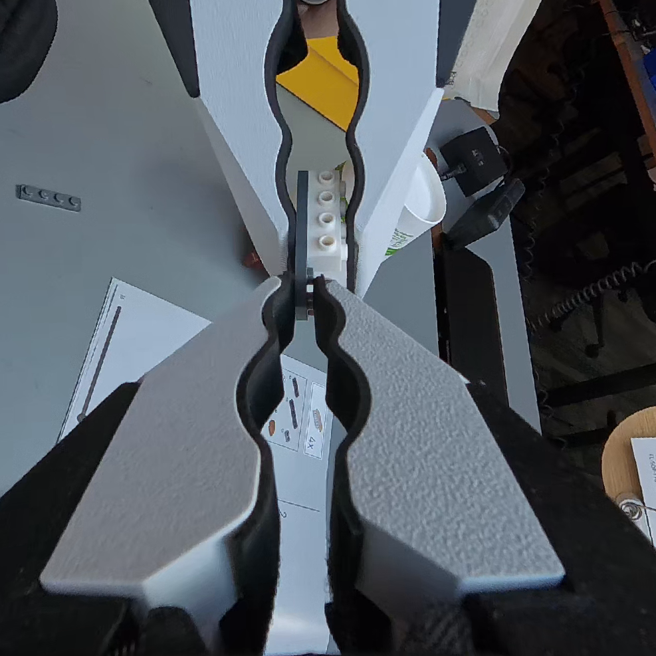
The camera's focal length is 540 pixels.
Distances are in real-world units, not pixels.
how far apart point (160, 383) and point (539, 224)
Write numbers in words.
two thousand nine hundred thirty-three millimetres
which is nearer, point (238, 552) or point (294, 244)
point (238, 552)
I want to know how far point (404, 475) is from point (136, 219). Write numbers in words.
three hundred four millimetres
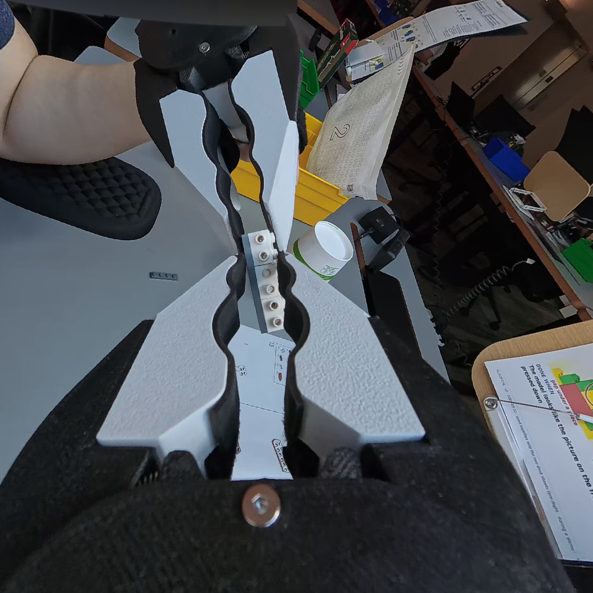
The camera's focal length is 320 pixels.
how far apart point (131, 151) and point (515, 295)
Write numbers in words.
three thousand nine hundred two millimetres
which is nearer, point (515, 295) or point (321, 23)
point (321, 23)
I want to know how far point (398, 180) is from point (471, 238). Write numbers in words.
one thousand one hundred ninety-five millimetres
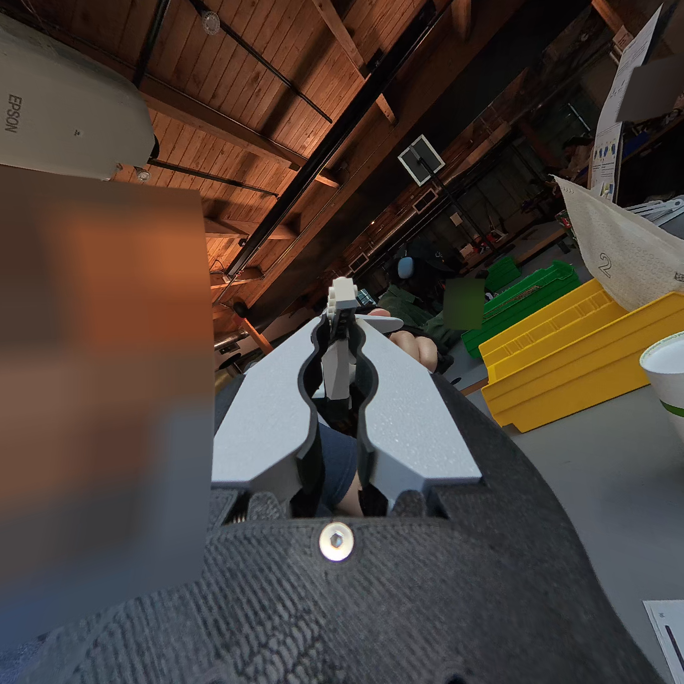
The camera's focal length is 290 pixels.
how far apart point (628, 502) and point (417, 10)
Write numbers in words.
four thousand nine hundred twenty-two millimetres
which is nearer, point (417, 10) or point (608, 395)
point (608, 395)
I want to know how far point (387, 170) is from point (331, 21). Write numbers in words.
two thousand four hundred eighty-five millimetres
